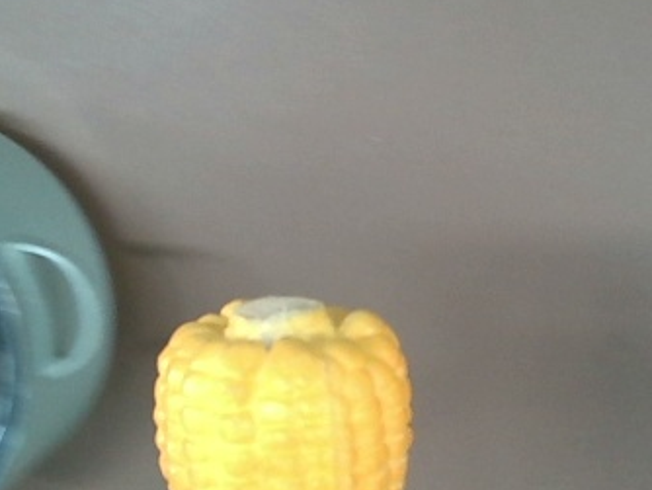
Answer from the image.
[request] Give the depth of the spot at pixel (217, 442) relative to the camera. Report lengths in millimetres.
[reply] 125 mm
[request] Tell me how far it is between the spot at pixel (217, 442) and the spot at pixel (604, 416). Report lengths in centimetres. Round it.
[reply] 42 cm
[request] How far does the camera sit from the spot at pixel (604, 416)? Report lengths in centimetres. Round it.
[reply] 49 cm
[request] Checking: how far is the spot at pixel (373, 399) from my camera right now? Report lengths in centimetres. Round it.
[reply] 13 cm
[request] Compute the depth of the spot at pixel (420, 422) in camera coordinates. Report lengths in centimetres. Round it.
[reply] 50 cm
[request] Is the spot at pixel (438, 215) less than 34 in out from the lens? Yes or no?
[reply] yes
